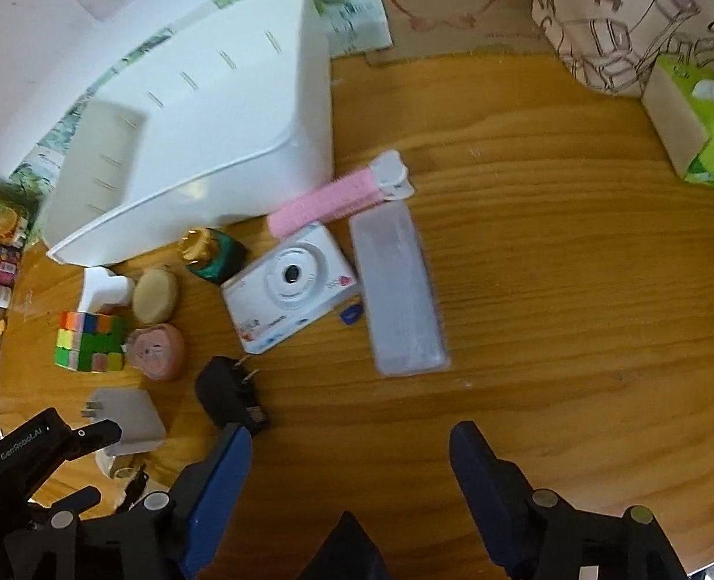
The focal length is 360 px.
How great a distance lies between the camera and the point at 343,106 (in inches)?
11.51

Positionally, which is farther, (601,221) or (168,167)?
(168,167)

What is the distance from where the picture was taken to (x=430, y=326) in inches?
6.40

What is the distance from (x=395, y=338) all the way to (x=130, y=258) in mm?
306

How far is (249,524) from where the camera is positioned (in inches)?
8.54

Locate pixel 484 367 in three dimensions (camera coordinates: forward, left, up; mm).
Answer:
(206, -79, -46)

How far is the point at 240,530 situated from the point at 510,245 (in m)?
0.29

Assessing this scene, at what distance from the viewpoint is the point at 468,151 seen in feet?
0.81

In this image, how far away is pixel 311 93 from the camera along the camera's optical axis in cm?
21.7

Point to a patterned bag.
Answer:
[635,7]

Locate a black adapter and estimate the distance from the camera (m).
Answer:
(230, 395), 0.222 m

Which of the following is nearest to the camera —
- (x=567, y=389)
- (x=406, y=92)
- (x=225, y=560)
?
(x=567, y=389)

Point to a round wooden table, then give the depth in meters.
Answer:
[577,272], 0.203 meters

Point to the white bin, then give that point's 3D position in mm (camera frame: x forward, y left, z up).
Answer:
(208, 122), at (341, 161, 190)

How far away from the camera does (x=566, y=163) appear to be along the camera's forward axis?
0.22m

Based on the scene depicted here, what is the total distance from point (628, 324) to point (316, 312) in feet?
0.69

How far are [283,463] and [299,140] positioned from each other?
0.21 metres

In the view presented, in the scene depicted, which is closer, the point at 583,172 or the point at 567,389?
the point at 567,389

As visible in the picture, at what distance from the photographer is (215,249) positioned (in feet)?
0.81

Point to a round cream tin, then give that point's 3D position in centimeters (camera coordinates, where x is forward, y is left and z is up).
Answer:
(155, 287), at (28.0, 17.7, 0.7)

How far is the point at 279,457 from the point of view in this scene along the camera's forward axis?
22.5 centimetres

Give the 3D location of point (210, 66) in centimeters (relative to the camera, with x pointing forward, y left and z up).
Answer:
(34.1, 17.1, 27.4)
